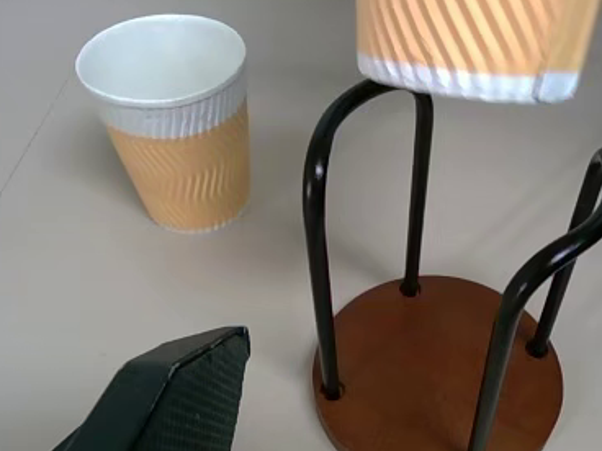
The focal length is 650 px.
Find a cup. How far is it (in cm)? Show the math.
Location: (162, 75)
Opposite edges: (158, 15), (167, 227)
Size in pixels = √((167 − 158)² + (227 − 15)²) = 212 px
Physical size ≈ 10.0 cm
Distance from the camera = focal length × physical size ÷ size in pixels = 650 × 10.0 ÷ 212 = 30.7 cm
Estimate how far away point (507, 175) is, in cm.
36.3
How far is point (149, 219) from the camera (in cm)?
33.2
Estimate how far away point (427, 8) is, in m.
0.142
